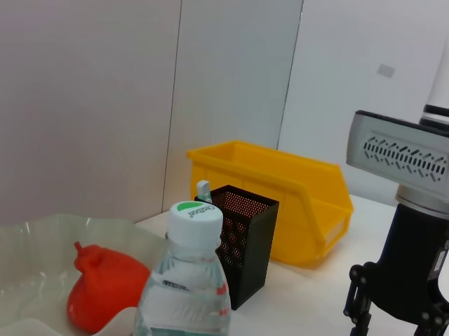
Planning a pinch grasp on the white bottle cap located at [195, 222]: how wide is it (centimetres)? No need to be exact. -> Maybe 3 centimetres.
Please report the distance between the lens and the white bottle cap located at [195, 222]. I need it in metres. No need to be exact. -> About 0.24 metres from the camera.
